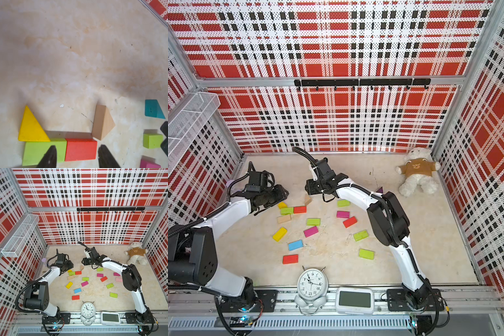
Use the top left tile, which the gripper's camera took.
What's the camera depth reading for the flat red wooden block at pixel [80, 150]?
(A) 18 centimetres
(B) 8 centimetres
-> (A)
